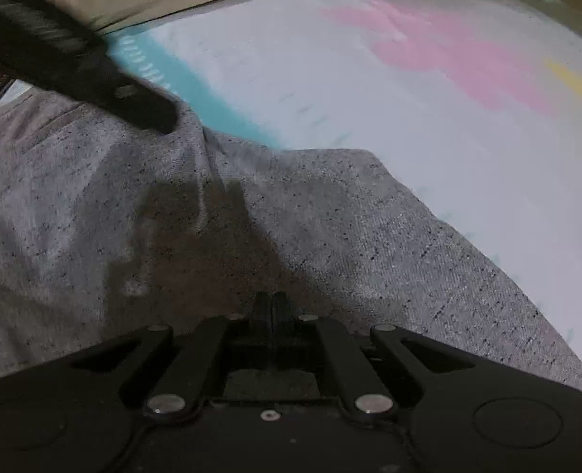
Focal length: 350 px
Q1. Depth check: which is nearer the camera, pixel (436, 134) or the pale floral sheet at (311, 62)? Answer in JSON.
A1. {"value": "pixel (436, 134)"}

Q2. How far away from the viewer does pixel (196, 38) sit in inches? Answer in JSON.
A2. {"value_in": 13.8}

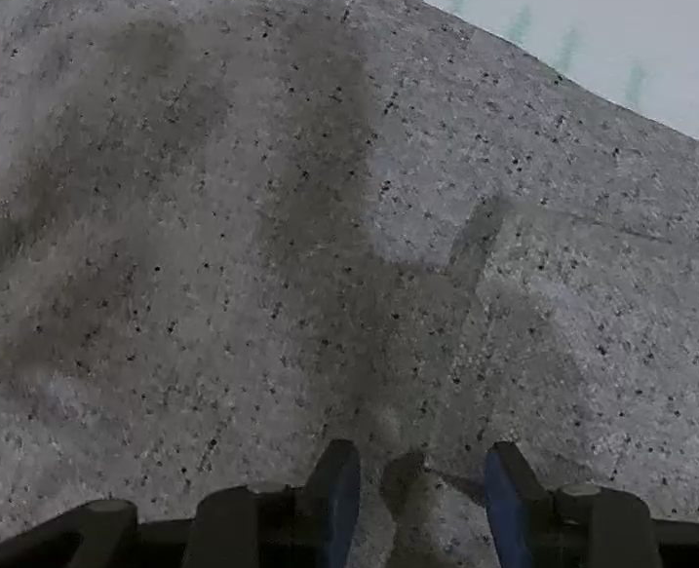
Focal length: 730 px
Q3. Depth check: which is nearer the camera, pixel (111, 526) or pixel (505, 233)? Answer in JSON.
A3. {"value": "pixel (111, 526)"}

Q4. How far away from the viewer does the grey speckled pants at (249, 227) sit in inches? Answer in JSON.
A4. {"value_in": 7.4}

